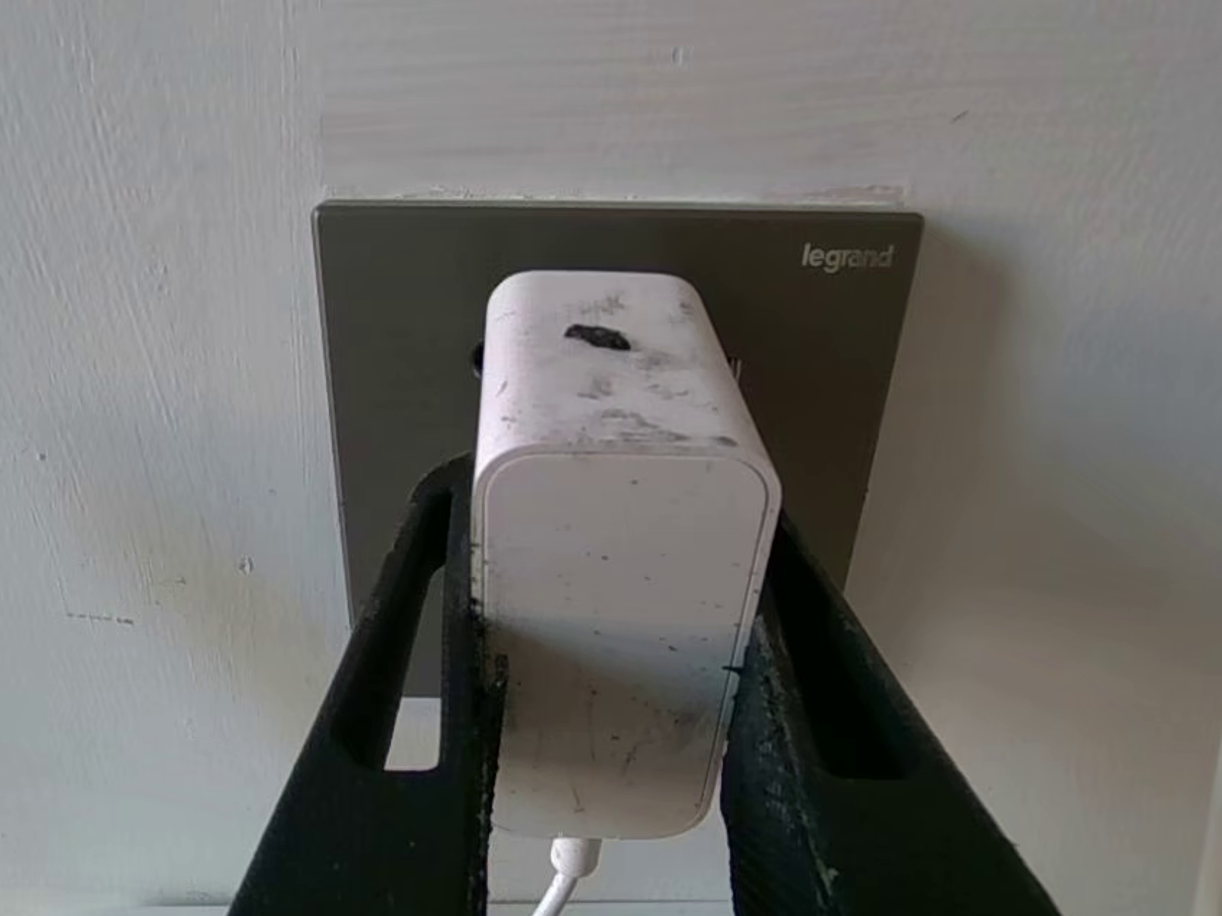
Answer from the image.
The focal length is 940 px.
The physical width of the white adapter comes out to 1.2 in.
